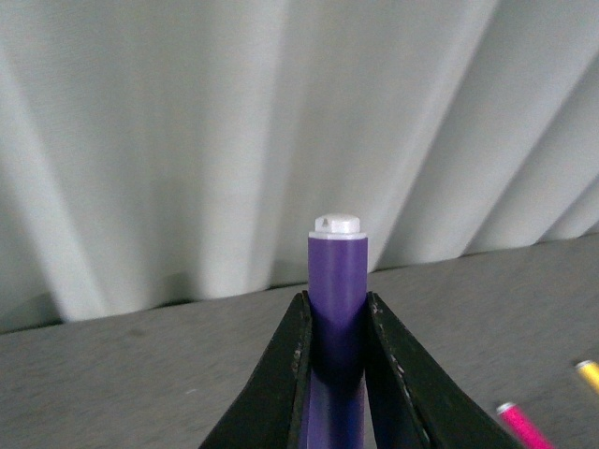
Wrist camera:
(1) How much more distant than the spot at pixel 51,169 is the spot at pixel 526,304? (Unit: cm) No need to be exact.
Solution: 28 centimetres
(2) Where in the image can you see the purple pen?
Solution: 337,271
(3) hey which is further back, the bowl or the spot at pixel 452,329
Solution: not in the image
